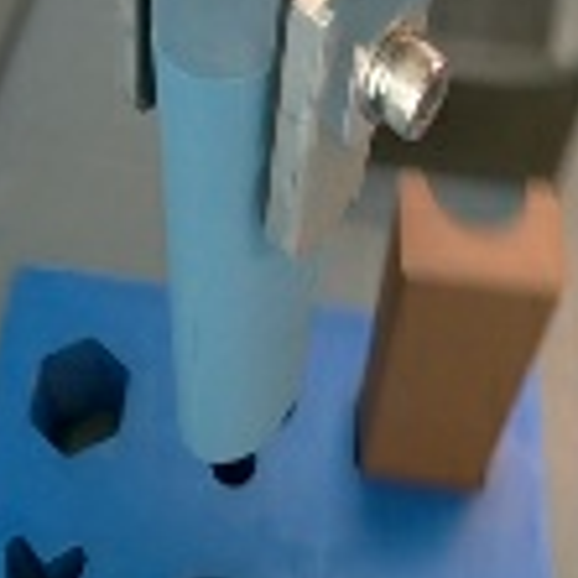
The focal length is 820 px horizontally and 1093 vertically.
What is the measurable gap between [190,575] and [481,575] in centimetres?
10.8

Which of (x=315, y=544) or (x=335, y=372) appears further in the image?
(x=335, y=372)

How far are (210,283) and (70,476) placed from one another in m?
0.184

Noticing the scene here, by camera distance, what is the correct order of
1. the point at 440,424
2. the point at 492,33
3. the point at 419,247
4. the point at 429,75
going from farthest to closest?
the point at 492,33, the point at 440,424, the point at 419,247, the point at 429,75

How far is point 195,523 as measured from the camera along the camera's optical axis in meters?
0.314

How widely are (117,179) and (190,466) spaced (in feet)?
0.560

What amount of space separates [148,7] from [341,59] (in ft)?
0.149

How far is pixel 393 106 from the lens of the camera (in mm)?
118

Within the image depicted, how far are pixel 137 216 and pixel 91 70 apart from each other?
0.093 m

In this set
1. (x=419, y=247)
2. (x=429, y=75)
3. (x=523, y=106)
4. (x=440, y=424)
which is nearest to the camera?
(x=429, y=75)

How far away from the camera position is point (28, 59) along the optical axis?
48.9cm

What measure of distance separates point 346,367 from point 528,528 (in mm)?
84

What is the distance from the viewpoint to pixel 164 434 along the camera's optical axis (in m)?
0.329

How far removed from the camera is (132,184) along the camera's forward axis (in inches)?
17.73

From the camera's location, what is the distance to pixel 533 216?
25.7 centimetres

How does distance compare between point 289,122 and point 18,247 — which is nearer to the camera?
point 289,122

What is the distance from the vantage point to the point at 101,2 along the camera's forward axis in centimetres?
51.5

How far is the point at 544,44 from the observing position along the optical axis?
0.499 metres

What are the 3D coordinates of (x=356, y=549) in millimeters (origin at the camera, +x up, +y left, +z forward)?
(-74, -25, 314)

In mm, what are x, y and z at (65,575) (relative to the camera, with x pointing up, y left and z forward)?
(-86, 89, 316)

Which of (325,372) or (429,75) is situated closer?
(429,75)

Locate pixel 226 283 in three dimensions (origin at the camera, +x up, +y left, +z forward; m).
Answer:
(0.001, 0.012, 0.159)

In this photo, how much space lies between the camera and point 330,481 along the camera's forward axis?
32.5cm
